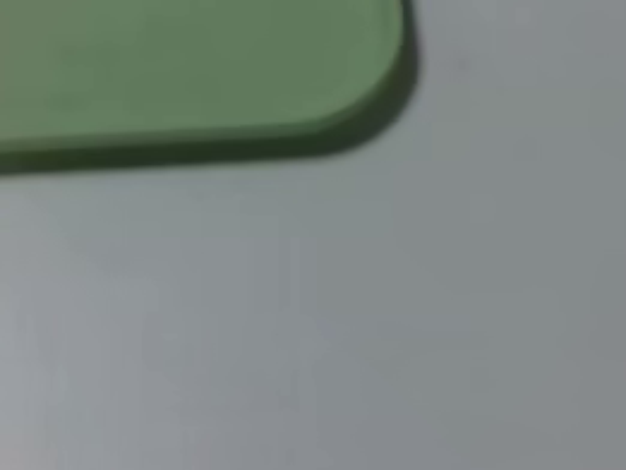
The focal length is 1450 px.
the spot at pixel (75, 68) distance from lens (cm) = 40.2
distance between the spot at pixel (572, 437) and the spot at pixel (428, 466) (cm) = 3.6
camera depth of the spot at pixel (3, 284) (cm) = 37.7
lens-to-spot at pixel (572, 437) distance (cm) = 36.0
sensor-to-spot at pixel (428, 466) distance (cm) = 35.7
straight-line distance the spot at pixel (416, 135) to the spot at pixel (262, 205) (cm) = 4.7
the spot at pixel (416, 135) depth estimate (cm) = 39.7
